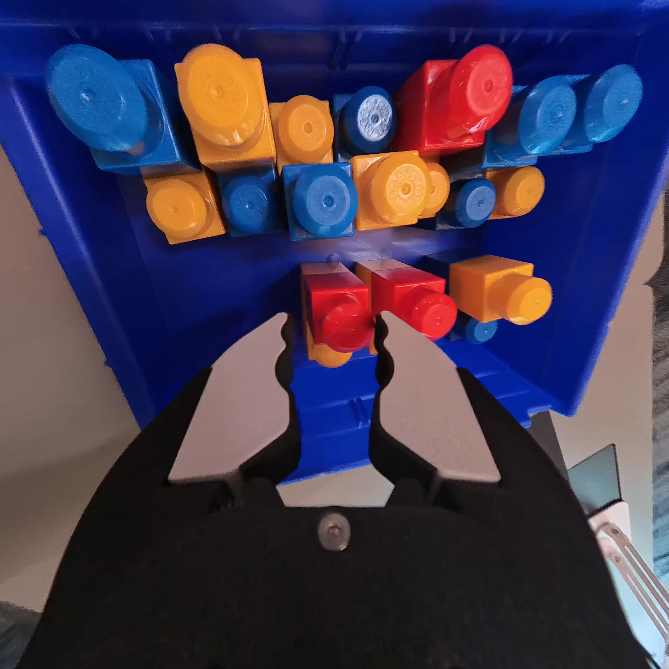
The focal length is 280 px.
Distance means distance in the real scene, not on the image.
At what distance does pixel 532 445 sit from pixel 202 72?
0.143m

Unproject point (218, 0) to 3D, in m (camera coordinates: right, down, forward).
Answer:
(-0.036, -0.105, 0.088)

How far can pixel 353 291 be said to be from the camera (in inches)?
5.66

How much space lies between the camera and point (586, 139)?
129 millimetres

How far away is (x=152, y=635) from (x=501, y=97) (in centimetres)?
17.5

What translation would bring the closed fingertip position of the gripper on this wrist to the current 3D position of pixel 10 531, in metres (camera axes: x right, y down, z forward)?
(-0.299, 0.190, 0.115)

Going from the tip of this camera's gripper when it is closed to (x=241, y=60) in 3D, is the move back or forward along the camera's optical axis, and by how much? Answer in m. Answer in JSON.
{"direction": "back", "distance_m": 0.054}

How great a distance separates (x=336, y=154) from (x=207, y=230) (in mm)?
82

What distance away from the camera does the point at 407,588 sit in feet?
0.141

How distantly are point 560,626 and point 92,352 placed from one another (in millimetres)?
276

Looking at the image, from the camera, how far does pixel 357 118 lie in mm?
132

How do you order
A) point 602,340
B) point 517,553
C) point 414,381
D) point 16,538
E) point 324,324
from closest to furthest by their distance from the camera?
point 517,553, point 414,381, point 324,324, point 602,340, point 16,538

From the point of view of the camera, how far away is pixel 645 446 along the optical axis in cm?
46.1

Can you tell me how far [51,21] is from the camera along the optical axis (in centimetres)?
9.0

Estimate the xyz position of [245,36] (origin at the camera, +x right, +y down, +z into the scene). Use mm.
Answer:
(-33, -111, 104)

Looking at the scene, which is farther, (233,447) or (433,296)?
(433,296)

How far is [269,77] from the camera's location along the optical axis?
0.131 m

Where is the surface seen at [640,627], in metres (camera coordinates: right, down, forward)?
(1.139, 1.091, 1.045)

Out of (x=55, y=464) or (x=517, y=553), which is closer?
(x=517, y=553)

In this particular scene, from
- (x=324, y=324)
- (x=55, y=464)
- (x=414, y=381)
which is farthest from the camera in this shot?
(x=55, y=464)

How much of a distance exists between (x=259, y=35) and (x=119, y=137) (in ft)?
0.210

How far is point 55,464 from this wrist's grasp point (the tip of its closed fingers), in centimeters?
28.5

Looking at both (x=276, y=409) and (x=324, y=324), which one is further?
(x=324, y=324)

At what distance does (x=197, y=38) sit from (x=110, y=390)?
0.773 ft

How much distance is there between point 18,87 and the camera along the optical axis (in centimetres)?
11.6

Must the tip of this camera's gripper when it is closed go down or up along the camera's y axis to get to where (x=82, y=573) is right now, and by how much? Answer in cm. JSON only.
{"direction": "down", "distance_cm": 4.9}

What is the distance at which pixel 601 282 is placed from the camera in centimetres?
16.0
